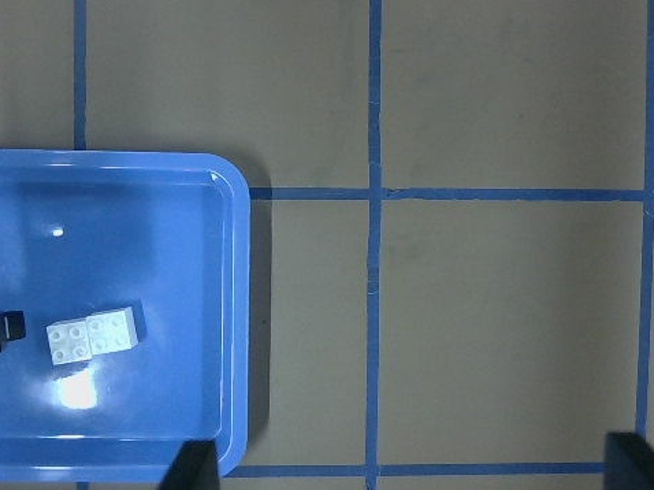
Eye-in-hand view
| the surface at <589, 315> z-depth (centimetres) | 54.5 |
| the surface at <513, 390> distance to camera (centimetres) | 55.2 |
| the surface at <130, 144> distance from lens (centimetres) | 53.5 |
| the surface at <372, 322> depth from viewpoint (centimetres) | 54.7 |
